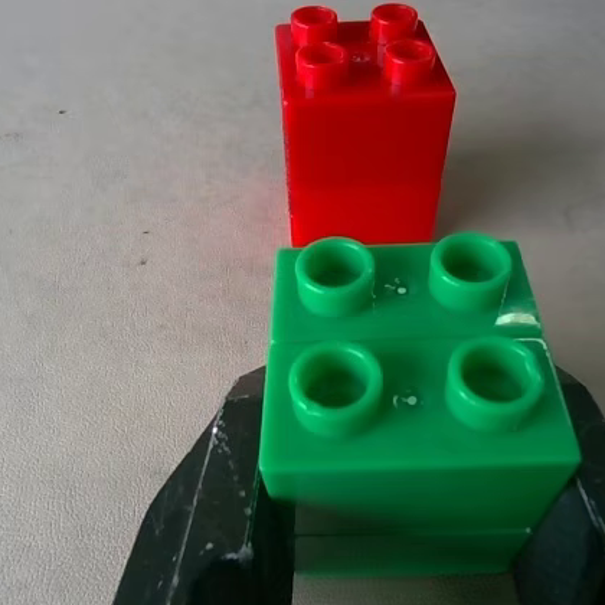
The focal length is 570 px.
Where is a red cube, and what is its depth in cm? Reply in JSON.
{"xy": [363, 124], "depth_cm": 10.7}
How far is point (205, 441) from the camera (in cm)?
7.1
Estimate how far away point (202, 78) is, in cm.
18.5
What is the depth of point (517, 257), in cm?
8.2
